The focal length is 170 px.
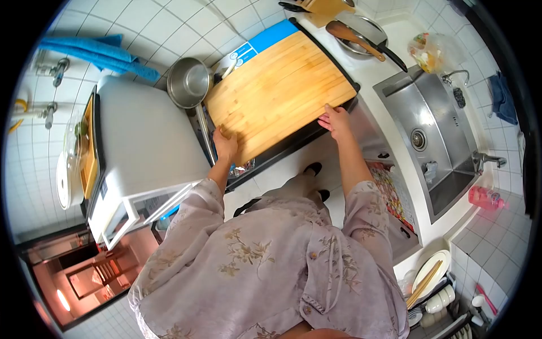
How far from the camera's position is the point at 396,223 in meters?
0.764

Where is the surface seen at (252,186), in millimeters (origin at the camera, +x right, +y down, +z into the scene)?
(-160, 98, 1484)

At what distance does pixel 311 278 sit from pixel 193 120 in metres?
0.651

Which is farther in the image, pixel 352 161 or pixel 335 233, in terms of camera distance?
pixel 352 161

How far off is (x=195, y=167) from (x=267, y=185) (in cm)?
88.6

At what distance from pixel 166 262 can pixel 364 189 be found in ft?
1.206

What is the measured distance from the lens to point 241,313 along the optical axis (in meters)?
0.135

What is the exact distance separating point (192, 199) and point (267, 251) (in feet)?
0.821

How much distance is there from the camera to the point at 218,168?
0.443 metres

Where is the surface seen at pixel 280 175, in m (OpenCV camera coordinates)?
(0.070, 0.001, 1.338)

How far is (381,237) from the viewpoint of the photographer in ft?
0.853

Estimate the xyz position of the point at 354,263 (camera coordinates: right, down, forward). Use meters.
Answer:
(0.121, 0.129, 0.211)

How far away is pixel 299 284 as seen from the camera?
19.4cm

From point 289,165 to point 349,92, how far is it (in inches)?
34.15

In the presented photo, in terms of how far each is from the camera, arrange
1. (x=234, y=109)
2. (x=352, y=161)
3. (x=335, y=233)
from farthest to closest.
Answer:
(x=234, y=109) → (x=352, y=161) → (x=335, y=233)

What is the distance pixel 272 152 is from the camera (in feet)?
3.010

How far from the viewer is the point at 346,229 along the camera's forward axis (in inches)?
13.05

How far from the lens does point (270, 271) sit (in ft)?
0.601

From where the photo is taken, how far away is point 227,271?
0.170m

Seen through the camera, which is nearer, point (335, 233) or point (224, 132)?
point (335, 233)

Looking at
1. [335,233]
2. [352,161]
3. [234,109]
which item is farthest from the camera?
[234,109]

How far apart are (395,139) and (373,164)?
507mm
